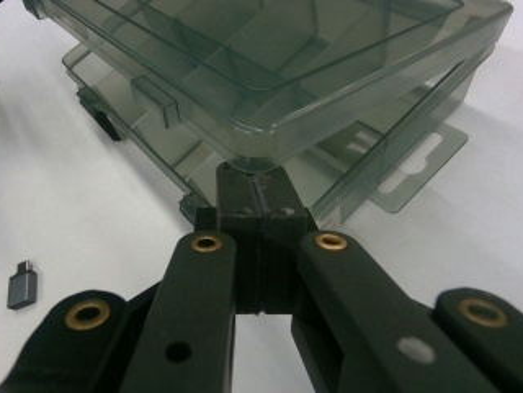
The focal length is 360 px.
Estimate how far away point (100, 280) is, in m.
0.188
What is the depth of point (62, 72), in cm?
29.9
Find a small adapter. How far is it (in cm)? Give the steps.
Location: (23, 280)
Endpoints: (21, 307), (24, 260)
Size in pixels = √((24 − 21)² + (307 − 260)²) = 47 px
Actual size ≈ 2.7 cm
Distance = focal length × actual size / size in pixels = 360 × 2.7 / 47 = 20.7 cm
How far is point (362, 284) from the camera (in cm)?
6.1
